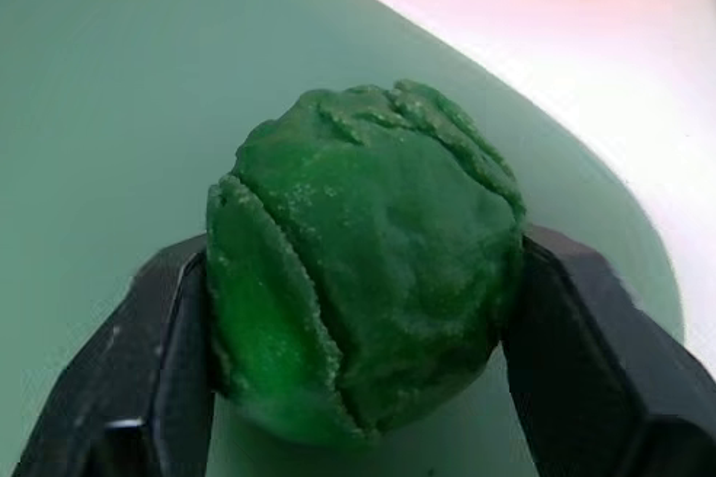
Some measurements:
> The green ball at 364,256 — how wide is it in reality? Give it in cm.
About 4.4 cm across.
